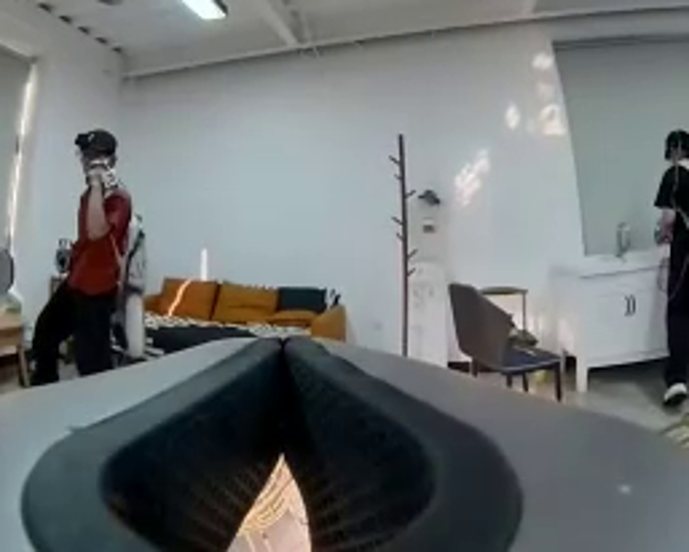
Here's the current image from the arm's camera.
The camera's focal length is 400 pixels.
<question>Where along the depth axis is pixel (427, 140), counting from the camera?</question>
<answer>approx. 3.04 meters</answer>
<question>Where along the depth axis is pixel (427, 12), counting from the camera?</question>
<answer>approx. 2.77 meters</answer>
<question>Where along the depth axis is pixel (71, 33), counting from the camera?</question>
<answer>approx. 2.64 meters</answer>
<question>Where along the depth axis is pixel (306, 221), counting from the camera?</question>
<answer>approx. 3.32 meters</answer>
